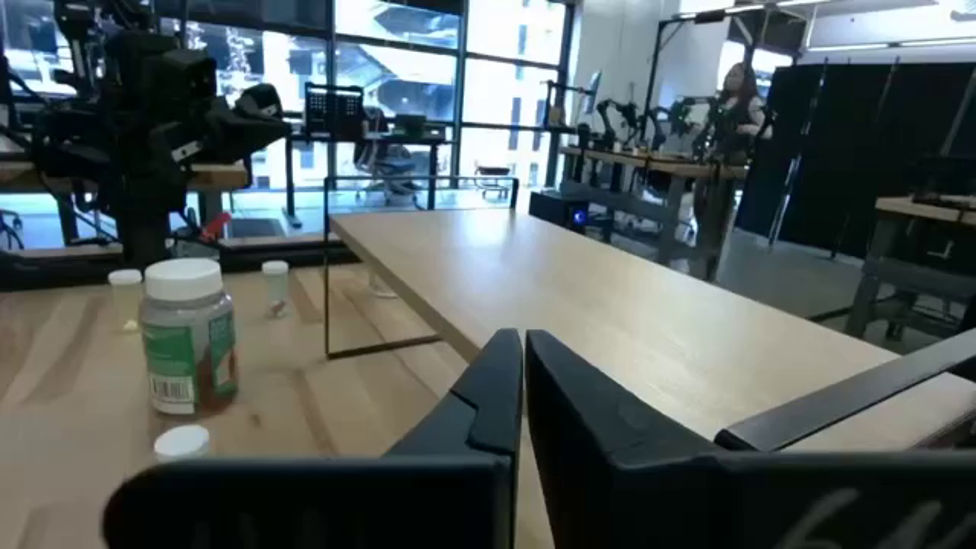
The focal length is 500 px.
farther target (the shelf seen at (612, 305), the green-labelled bottle) = the green-labelled bottle
distance between the green-labelled bottle seen at (188, 349) and the shelf = 12.0 inches
